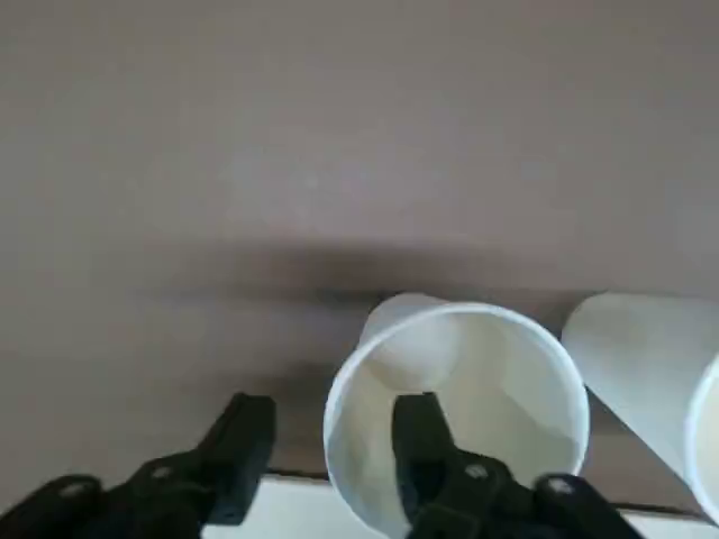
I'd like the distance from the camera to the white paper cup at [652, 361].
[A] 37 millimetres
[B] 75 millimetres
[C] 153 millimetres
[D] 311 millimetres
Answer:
C
